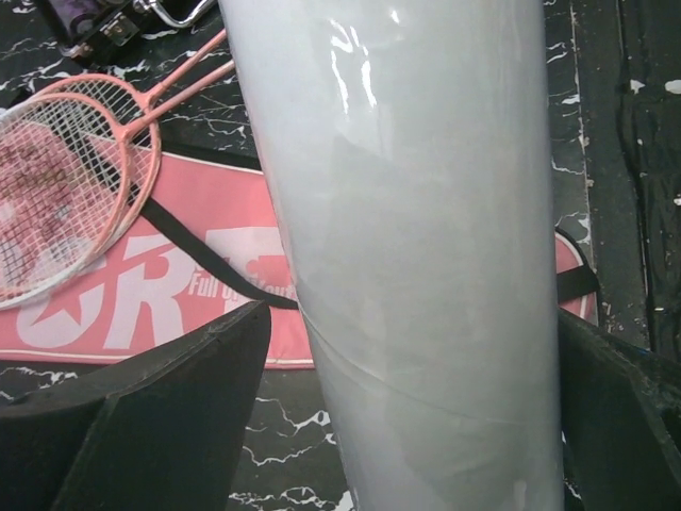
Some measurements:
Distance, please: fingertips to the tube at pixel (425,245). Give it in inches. Around 2 inches to the tube at pixel (425,245).
